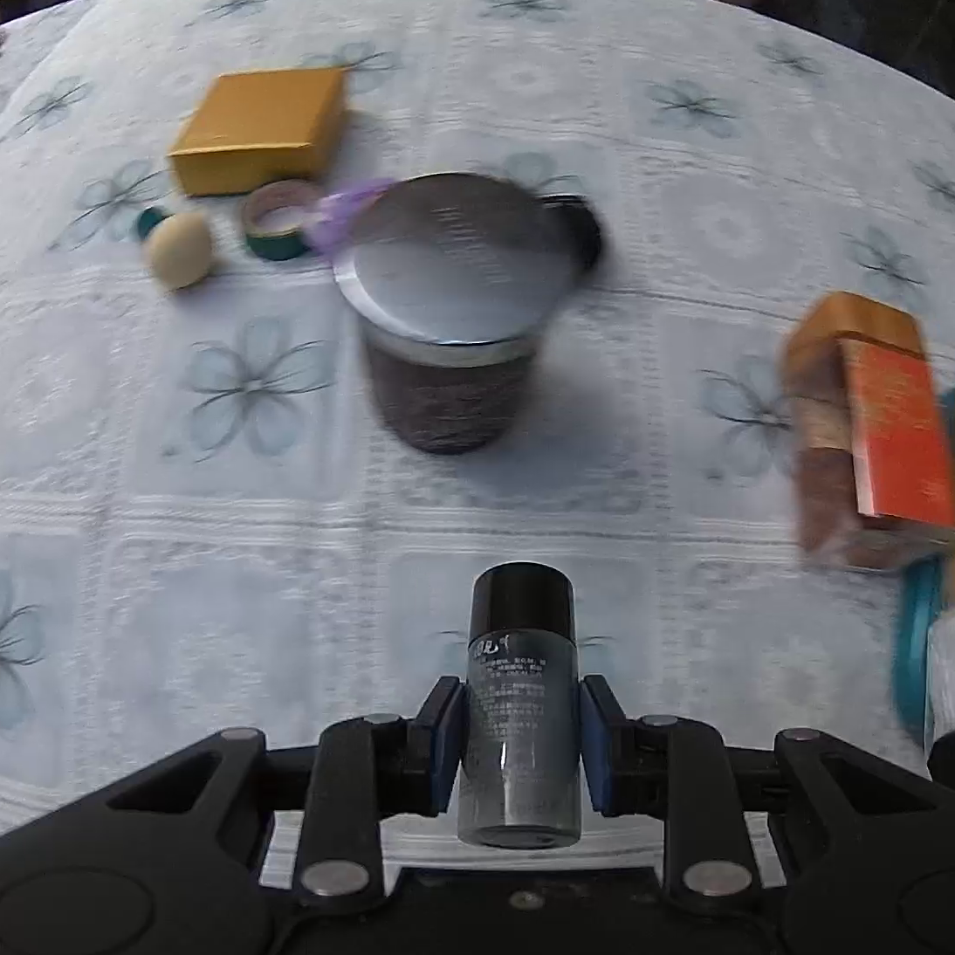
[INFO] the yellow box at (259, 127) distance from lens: 28.0 centimetres
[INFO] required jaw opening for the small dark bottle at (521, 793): 2.3 centimetres
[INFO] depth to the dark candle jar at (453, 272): 19.8 centimetres
